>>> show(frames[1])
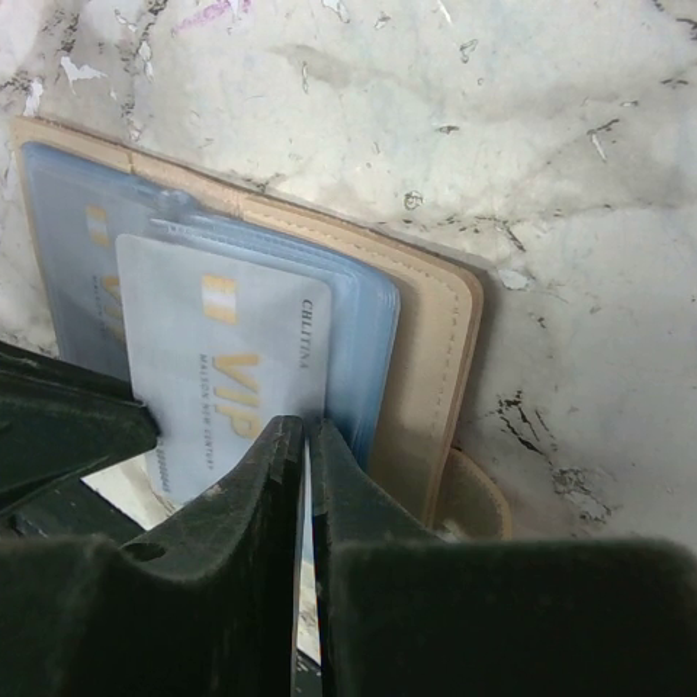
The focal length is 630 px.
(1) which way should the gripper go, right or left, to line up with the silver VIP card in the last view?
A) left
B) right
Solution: A
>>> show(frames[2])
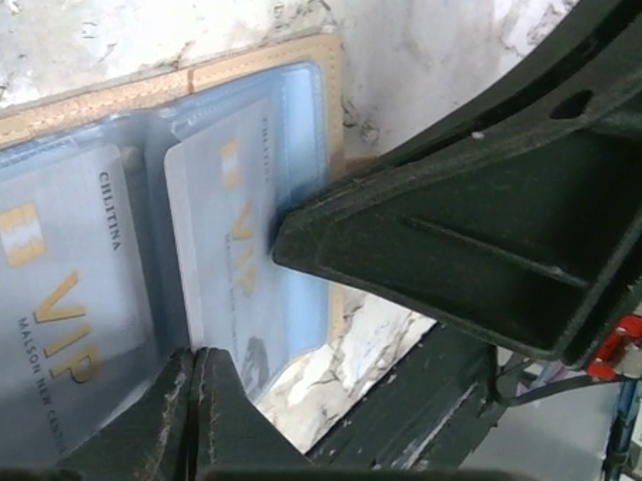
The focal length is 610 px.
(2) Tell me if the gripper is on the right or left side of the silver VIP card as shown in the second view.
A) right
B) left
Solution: A
